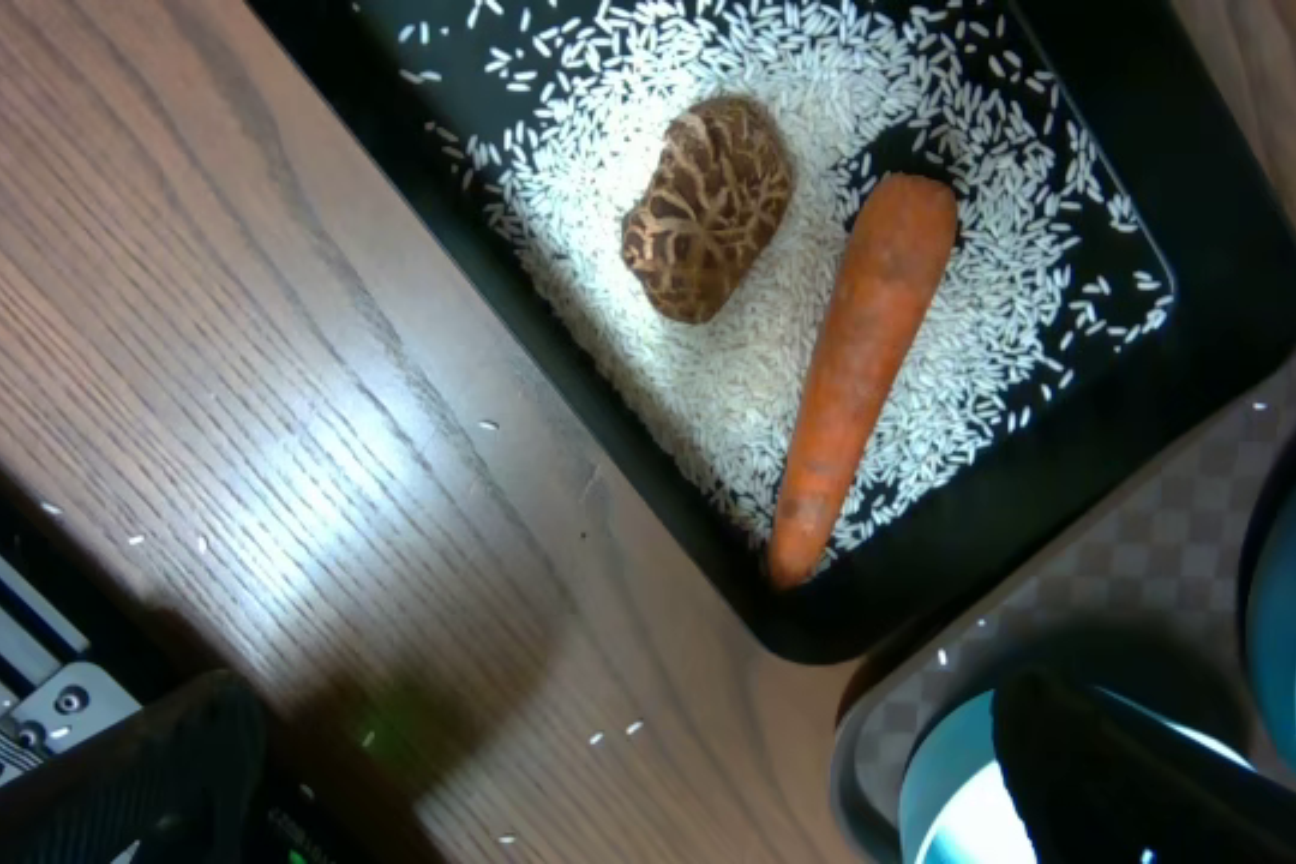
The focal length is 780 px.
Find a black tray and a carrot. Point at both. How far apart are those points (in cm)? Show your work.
Black tray: at (937, 560), depth ≈ 24.9 cm
Carrot: at (903, 229), depth ≈ 21.5 cm
Gap in the image plane ≈ 10.0 cm
Depth gap = 24.9 − 21.5 = 3.4 cm
Straight-line distance = √(gap in the image plane² + depth gap²) = √(10.0² + 3.4²) = 10.6 cm
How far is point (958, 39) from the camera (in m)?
0.23
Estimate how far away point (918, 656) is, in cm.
27.5
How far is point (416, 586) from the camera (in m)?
0.27
